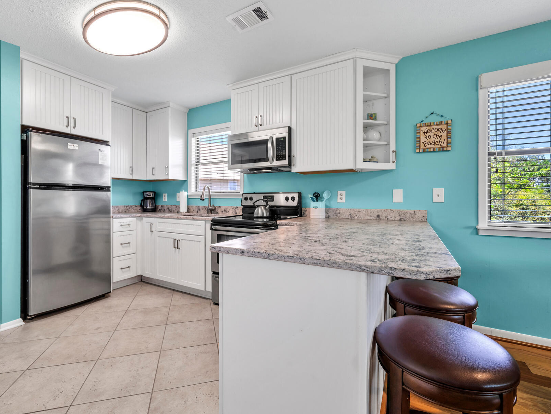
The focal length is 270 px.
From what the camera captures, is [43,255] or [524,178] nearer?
[524,178]

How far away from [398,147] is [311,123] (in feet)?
2.75

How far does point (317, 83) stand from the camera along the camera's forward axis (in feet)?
8.25

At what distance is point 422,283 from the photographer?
136cm

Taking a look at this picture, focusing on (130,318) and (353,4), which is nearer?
(353,4)

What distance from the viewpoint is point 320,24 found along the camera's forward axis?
6.51 feet

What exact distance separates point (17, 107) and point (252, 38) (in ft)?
7.01

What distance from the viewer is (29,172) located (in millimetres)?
2339

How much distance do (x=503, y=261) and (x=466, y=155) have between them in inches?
34.6

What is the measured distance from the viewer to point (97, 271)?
285 cm

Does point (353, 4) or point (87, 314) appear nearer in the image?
point (353, 4)

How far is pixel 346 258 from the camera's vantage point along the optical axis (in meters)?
0.85

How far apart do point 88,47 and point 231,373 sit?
9.09 feet

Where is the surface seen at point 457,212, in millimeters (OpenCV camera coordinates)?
(1531, 45, 2263)

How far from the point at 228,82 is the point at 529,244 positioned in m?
3.14

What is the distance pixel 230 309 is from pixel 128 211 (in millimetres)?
3363

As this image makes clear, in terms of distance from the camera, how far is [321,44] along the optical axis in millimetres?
2260

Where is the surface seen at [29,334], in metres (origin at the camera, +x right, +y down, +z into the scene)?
(-1.99, 1.03, 2.17)

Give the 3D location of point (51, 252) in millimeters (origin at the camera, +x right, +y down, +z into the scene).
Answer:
(-2082, 421, 2474)

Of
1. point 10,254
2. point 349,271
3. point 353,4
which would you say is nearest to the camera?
point 349,271

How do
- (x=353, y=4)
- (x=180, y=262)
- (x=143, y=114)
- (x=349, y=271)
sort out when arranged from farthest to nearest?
(x=143, y=114), (x=180, y=262), (x=353, y=4), (x=349, y=271)

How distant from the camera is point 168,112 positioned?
363 cm

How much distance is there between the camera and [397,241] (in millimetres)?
1195
